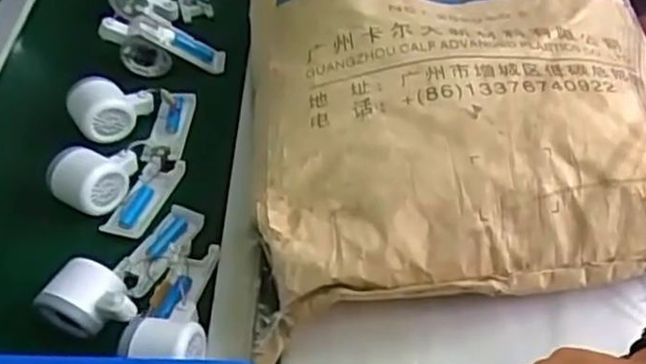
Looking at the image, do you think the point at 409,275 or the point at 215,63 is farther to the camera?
the point at 215,63

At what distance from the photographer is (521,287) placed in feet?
1.931

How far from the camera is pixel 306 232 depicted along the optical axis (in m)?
0.599

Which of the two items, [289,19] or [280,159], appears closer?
[280,159]

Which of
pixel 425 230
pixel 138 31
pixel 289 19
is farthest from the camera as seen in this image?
pixel 138 31

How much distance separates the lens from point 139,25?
0.859 metres

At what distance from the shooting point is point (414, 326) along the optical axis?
0.594m

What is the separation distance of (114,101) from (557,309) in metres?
0.527

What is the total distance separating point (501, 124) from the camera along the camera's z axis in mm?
598

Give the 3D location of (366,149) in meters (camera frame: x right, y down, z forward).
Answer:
(0.042, -0.029, 0.619)

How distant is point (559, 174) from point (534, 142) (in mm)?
37

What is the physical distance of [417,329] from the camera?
0.594 metres

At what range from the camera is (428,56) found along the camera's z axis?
26.22 inches

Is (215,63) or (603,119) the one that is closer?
(603,119)

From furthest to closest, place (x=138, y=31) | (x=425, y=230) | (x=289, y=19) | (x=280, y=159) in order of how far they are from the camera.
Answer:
(x=138, y=31) → (x=289, y=19) → (x=280, y=159) → (x=425, y=230)

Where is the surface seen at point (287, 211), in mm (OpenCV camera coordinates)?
(-27, 26, 614)

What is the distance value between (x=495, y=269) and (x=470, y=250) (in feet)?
0.100

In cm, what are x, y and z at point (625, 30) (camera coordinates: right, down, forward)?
(35.7, -18.0, 76.6)

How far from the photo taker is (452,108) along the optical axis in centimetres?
61.6

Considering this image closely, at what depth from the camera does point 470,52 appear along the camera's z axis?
0.667 meters

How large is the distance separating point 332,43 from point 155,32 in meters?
0.250

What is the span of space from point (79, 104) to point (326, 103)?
0.289 m

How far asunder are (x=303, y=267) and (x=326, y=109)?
161 millimetres
